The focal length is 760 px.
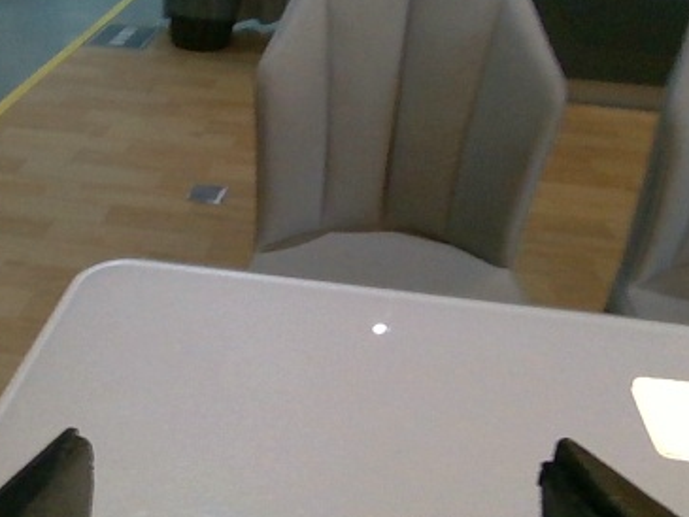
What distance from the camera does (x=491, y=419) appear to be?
577 millimetres

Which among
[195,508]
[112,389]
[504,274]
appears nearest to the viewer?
[195,508]

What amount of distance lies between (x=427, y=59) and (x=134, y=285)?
78.2 cm

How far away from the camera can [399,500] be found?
1.637 feet

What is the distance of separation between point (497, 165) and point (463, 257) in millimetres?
176

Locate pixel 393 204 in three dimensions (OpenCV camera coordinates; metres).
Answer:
(0.085, -0.096, 1.402)

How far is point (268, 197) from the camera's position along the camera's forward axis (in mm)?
1291

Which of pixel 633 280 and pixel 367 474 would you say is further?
pixel 633 280

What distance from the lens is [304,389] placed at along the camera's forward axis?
57.9 cm

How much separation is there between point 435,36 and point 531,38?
0.15m

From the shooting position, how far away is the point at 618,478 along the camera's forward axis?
9.2 cm

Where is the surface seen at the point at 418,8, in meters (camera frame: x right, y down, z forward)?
(0.115, -0.404, 1.268)

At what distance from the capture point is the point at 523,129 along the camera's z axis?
1.23m

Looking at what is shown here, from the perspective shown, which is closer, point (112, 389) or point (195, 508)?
point (195, 508)

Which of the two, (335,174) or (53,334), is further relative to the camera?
(335,174)

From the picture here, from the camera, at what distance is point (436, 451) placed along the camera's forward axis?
0.54m

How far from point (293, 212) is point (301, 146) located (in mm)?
122

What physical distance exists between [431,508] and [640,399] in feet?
0.71

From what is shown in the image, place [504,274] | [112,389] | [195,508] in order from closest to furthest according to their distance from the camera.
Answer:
[195,508] → [112,389] → [504,274]

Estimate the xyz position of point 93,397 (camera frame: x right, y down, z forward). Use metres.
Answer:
(-0.187, 0.103, 0.539)

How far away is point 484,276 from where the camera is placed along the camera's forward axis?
131.1 centimetres

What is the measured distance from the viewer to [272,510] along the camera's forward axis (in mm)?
477

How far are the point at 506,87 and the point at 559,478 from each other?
120.2 centimetres
